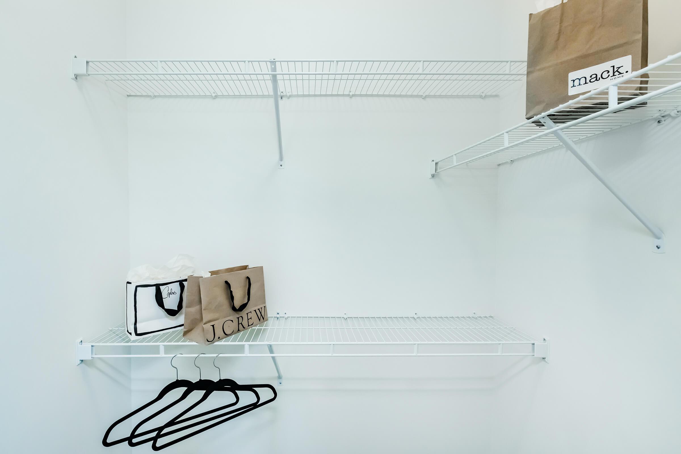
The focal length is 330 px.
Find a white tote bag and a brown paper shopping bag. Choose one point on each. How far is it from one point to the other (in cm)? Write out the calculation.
White tote bag: pixel (155, 306), depth ≈ 82.6 cm
Brown paper shopping bag: pixel (224, 304), depth ≈ 83.6 cm
Gap across the image ≈ 16.8 cm
Depth gap = 83.6 - 82.6 = 1.0 cm
Straight-line distance = sqrt(gap across the image^2 + depth gap^2) = sqrt(16.8^2 + 1.0^2) = 16.8 cm
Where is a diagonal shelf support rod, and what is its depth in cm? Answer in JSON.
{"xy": [607, 184], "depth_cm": 62.3}
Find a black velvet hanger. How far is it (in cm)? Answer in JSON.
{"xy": [189, 390], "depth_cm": 85.0}
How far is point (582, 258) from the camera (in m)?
0.758
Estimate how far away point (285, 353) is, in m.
1.056
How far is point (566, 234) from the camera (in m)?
0.796
